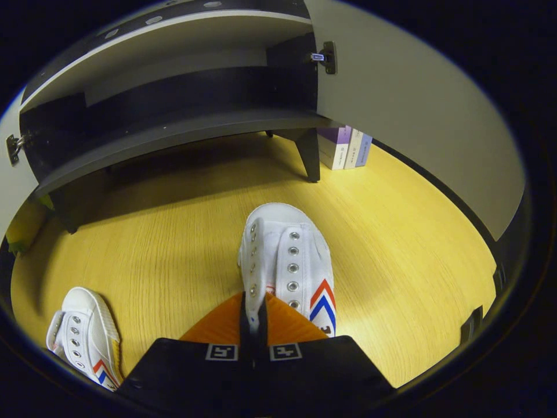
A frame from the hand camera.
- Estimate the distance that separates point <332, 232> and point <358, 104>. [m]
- 0.174 meters
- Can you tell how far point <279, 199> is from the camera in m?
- 0.271 meters
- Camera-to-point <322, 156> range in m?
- 0.357 meters
